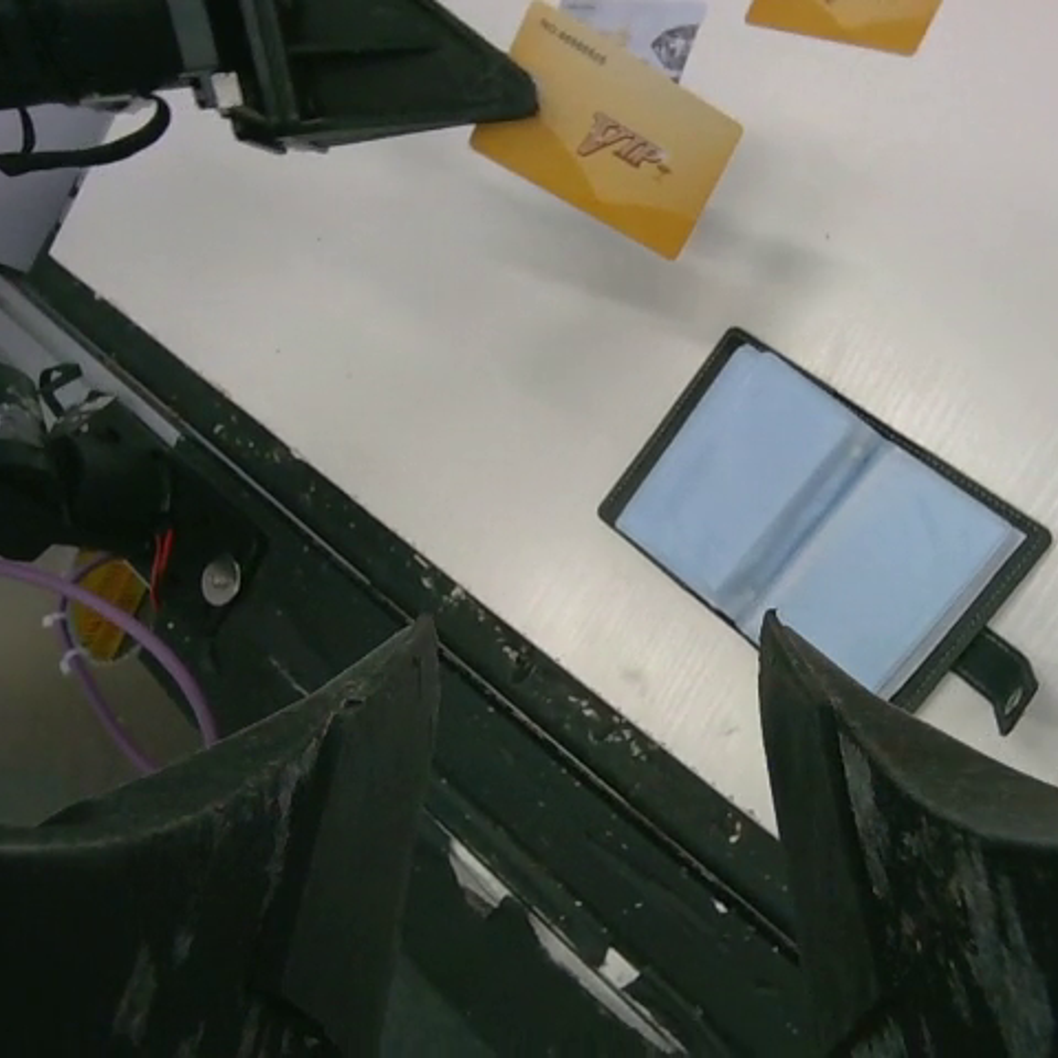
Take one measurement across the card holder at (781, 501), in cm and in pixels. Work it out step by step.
Real size ≈ 18.2 cm
Edge pixels: (660, 428), (1034, 674)
Size in the image = √((1034 − 660)² + (674 − 428)²) = 448 px
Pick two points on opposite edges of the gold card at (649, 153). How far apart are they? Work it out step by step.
Real size ≈ 6.9 cm
Edge pixels: (538, 92), (713, 189)
Size in the image = √((713 − 538)² + (189 − 92)²) = 200 px
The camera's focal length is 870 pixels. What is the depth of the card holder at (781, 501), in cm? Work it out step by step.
Depth = focal length × real size ÷ size in the image = 870 × 18.2 ÷ 448 = 35.3 cm
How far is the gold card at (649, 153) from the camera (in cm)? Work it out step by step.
Depth = focal length × real size ÷ size in the image = 870 × 6.9 ÷ 200 = 30.0 cm
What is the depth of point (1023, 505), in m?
0.32
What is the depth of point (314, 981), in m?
0.09
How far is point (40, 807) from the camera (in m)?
0.54
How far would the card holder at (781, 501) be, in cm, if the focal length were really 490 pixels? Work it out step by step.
Depth = focal length × real size ÷ size in the image = 490 × 18.2 ÷ 448 = 19.9 cm
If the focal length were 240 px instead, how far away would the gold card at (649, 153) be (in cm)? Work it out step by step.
Depth = focal length × real size ÷ size in the image = 240 × 6.9 ÷ 200 = 8.3 cm
